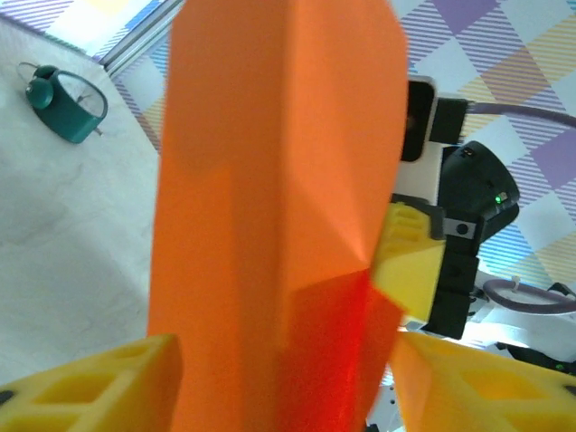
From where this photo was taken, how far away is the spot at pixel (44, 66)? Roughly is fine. Around 47 cm
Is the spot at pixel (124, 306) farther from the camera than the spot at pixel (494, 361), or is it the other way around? The spot at pixel (124, 306)
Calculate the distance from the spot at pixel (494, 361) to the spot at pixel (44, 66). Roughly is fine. Around 59 cm
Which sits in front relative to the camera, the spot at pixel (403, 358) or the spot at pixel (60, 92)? The spot at pixel (403, 358)
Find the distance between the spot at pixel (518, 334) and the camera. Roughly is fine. Around 35 cm
